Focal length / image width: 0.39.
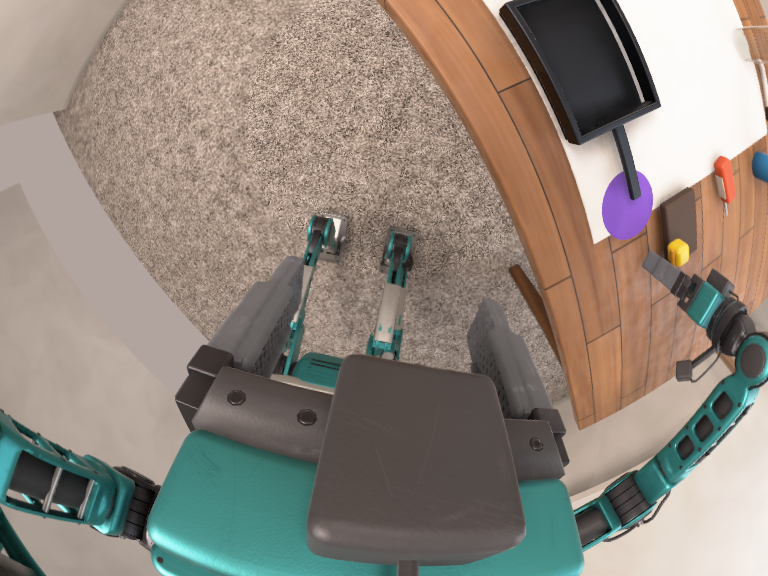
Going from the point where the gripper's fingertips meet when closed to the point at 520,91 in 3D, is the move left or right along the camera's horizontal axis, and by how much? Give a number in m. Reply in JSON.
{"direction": "right", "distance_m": 0.158}

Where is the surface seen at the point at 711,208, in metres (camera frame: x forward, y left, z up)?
(0.298, -0.603, 0.146)

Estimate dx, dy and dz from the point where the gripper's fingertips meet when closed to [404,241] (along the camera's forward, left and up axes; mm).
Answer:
(575, -47, 121)

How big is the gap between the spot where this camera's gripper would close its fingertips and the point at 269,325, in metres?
0.072

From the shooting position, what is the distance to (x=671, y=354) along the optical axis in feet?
1.558

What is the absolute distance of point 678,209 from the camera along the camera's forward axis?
29.1cm

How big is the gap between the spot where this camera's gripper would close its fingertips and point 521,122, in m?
0.295

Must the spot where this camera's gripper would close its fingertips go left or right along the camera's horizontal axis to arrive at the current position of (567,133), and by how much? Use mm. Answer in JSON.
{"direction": "right", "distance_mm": 210}

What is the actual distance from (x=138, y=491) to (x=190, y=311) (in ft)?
4.854

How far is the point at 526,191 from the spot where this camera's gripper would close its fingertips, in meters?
0.286

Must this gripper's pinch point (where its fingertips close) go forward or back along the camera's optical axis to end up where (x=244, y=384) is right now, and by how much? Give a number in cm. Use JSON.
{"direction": "back", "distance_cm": 9.2}

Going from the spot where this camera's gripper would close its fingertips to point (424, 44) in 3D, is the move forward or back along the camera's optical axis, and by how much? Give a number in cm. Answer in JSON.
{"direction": "forward", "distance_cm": 10.1}

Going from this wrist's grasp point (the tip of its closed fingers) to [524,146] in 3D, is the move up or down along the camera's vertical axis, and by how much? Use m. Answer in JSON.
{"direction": "up", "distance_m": 0.179}

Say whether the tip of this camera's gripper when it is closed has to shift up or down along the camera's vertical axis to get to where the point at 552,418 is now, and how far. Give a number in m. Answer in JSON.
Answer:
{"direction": "down", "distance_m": 0.039}

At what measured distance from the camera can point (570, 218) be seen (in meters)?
0.351

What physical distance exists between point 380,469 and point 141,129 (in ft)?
5.420

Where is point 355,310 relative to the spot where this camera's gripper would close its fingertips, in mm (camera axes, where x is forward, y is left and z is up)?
(1226, 136, -98)

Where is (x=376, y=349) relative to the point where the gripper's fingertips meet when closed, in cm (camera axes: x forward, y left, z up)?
(44.6, 1.9, -11.9)

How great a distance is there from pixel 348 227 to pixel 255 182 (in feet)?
1.419

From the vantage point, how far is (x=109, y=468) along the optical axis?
203 mm
